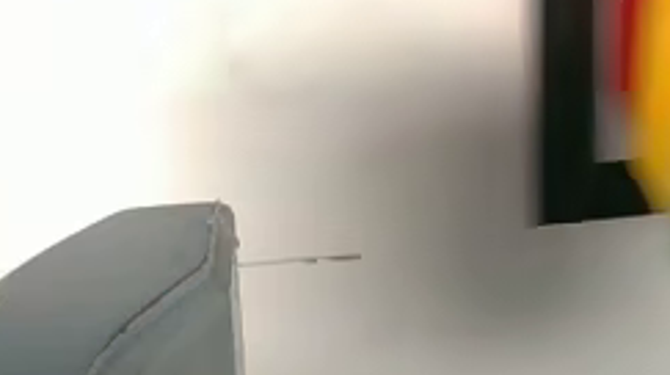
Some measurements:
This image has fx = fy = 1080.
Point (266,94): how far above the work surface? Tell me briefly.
It's 0 mm up.
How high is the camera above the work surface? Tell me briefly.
The camera is at 270 mm.
